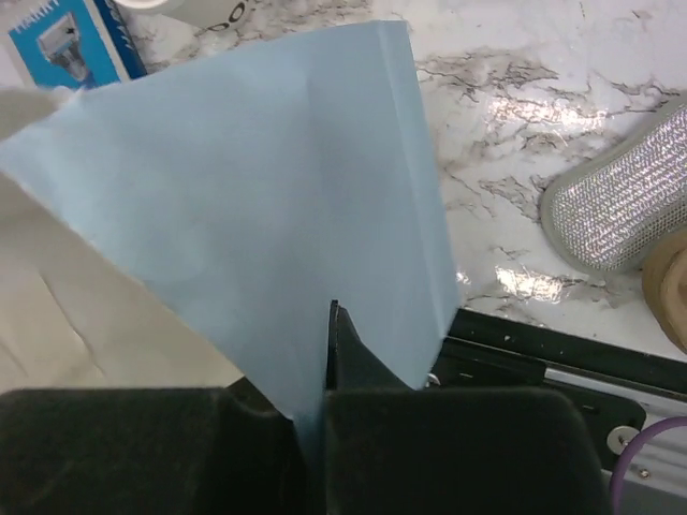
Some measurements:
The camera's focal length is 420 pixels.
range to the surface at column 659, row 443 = 14.7 inches
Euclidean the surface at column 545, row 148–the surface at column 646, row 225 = 3.8 inches
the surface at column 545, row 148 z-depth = 13.6 inches
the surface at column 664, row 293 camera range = 11.0 inches
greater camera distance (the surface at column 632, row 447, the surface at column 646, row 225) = The surface at column 632, row 447
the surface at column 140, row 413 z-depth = 1.3 inches
